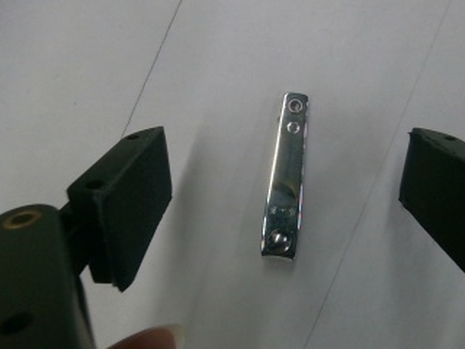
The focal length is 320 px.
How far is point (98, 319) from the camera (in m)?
0.11
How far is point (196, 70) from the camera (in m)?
0.12
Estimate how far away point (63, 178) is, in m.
0.12
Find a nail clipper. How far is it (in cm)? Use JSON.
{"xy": [286, 178], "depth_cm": 10.7}
